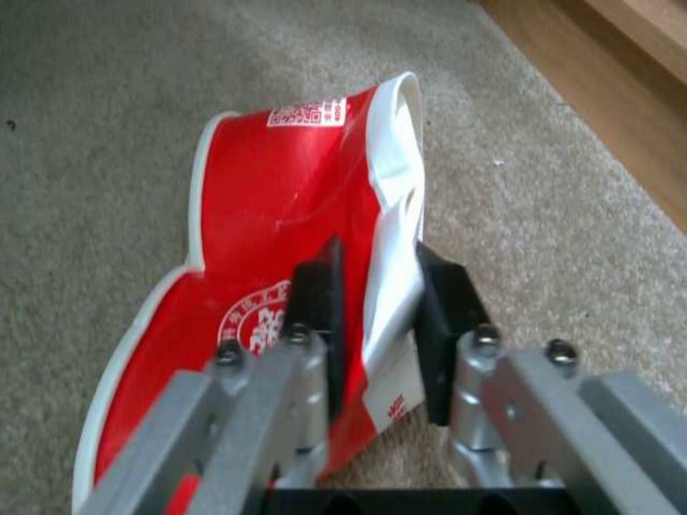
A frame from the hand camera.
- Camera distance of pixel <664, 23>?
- 254 mm.
